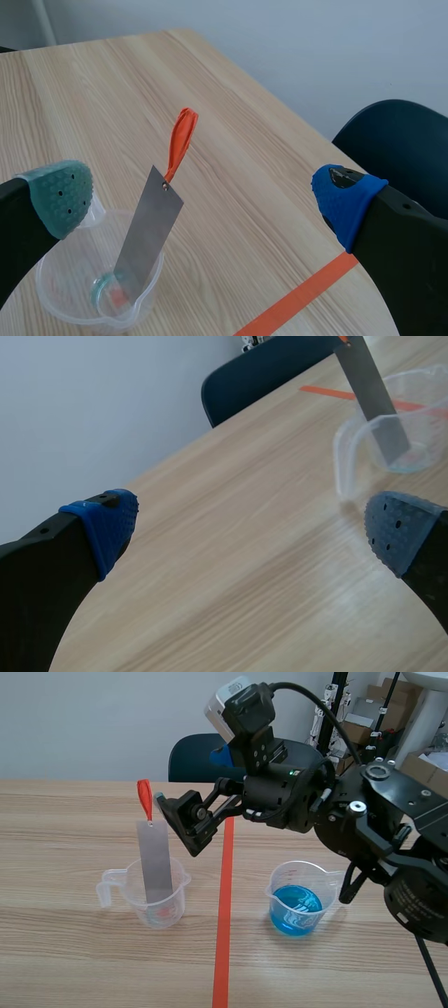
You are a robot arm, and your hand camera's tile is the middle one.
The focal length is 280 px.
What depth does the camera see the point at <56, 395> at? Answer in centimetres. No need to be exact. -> About 95 cm from the camera.
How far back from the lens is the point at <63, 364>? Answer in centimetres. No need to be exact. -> It's 96 cm away.
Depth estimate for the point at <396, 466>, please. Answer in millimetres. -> It's about 320 mm away.
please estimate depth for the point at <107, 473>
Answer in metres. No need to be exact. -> Roughly 1.09 m from the viewpoint.
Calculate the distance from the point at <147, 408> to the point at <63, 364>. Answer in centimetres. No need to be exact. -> I get 35 cm.
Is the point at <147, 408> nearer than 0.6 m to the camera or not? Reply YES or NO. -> NO
